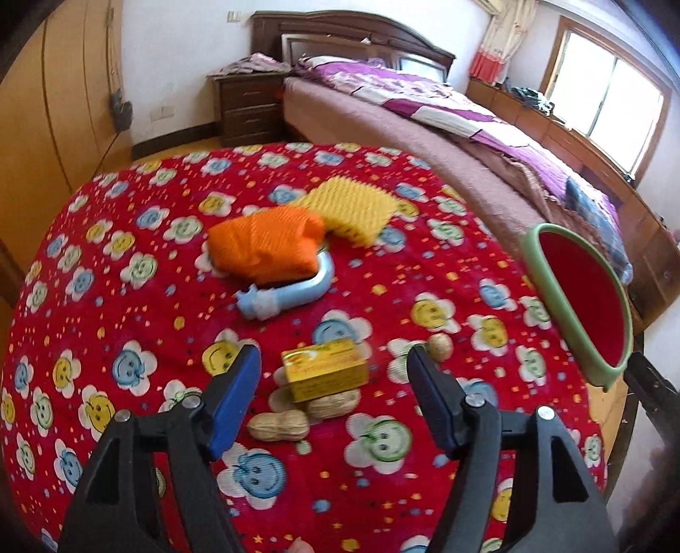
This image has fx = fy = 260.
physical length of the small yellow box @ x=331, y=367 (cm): 4.0
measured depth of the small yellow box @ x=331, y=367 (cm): 12.6
